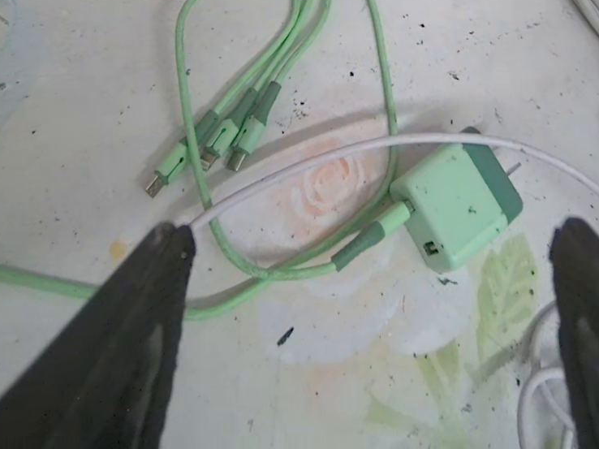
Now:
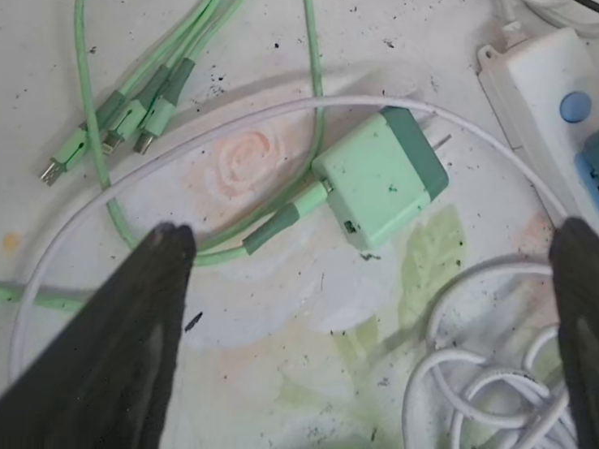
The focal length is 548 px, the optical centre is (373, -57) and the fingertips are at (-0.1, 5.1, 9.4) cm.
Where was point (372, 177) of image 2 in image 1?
[452, 198]
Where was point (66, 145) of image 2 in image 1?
[167, 159]
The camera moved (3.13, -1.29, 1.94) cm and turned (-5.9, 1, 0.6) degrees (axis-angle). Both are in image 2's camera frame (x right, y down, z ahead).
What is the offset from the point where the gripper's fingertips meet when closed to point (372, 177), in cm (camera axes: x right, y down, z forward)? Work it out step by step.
In image 1: (452, 198)
Lens distortion: small
With the camera's turn undone = (452, 198) rotated by (5.9, -1, -0.6) degrees = (442, 131)
Shift in x = 442 - 372 = 70 px
Pixels from centre = 442 - 373 = 69 px
Depth = (focal length * move right - pixels from centre * move ahead) / shift = (548 * 3.13 - 69 * 1.94) / 70 = (1715.24 - 133.86) / 70 = 1581.38 / 70 = 22.6 cm
Right of the camera ≈ 0.0 cm
Down from the camera ≈ 9.1 cm
From the fingertips = (right, down, depth) - fingertips = (0.0, 9.1, 22.6) - (-0.1, 5.1, 9.4) = (0.1, 4.0, 13.2) cm
Between the fingers? no
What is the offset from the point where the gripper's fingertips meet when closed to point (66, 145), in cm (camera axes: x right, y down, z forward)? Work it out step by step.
In image 1: (167, 159)
Lens distortion: small
With the camera's turn undone = (167, 159) rotated by (5.9, -1, -0.6) degrees = (165, 99)
Shift in x = 165 - 66 = 99 px
Pixels from centre = 165 - 373 = -208 px
Depth = (focal length * move right - pixels from centre * move ahead) / shift = (548 * 3.13 - (-208) * 1.94) / 99 = (1715.24 - (-403.52)) / 99 = 2118.76 / 99 = 21.4 cm
Right of the camera ≈ -12.0 cm
Down from the camera ≈ 7.4 cm
From the fingertips = (right, down, depth) - fingertips = (-12.0, 7.4, 21.4) - (-0.1, 5.1, 9.4) = (-11.9, 2.3, 12.0) cm
Between the fingers? no
